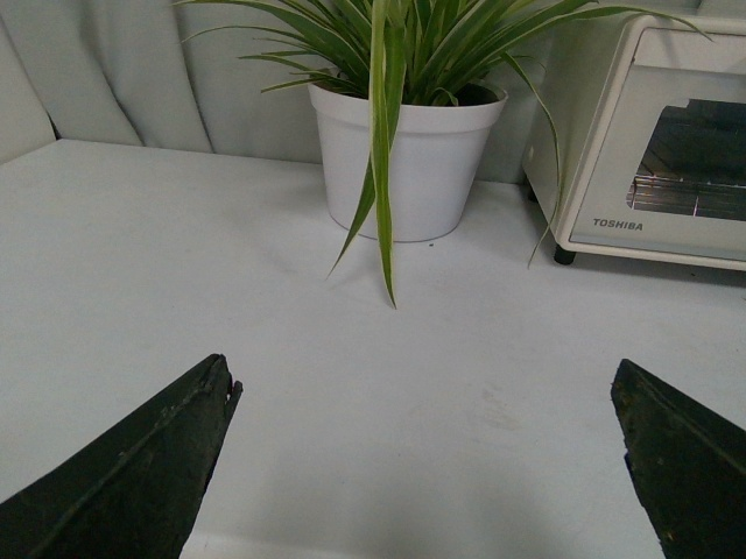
Which way is the oven at pixel (653, 140), left or right of the gripper jaws?
A: right
B: left
Answer: A
How far should I advance the hand so its fingertips are level with the oven at pixel (653, 140)?
A: 27 centimetres
B: 47 centimetres
C: 15 centimetres
D: 9 centimetres
Answer: A
